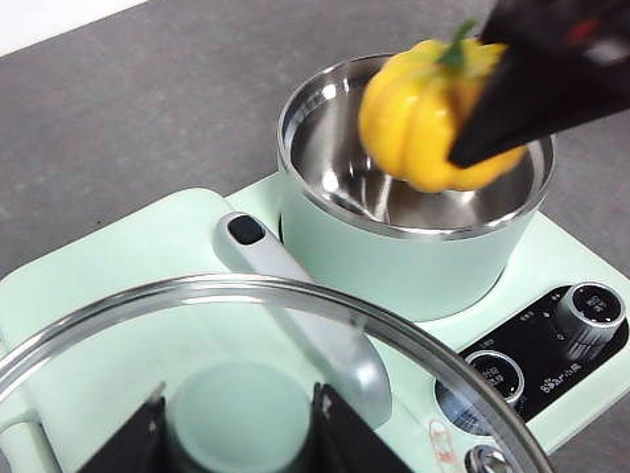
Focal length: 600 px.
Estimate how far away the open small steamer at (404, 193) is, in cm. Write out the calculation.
Real size ≈ 15.2 cm
Opposite edges: (277, 129), (512, 248)
Size in pixels = √((512 − 277)² + (248 − 129)²) = 263 px
Depth = focal length × real size / size in pixels = 600 × 15.2 / 263 = 34.7 cm
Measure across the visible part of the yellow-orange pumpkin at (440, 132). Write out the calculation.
Real size ≈ 8.2 cm
Opposite edges: (421, 42), (452, 189)
Size in pixels = √((452 − 421)² + (189 − 42)²) = 150 px
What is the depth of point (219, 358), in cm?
18.8
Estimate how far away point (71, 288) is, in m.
0.363
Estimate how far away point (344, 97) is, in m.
0.389
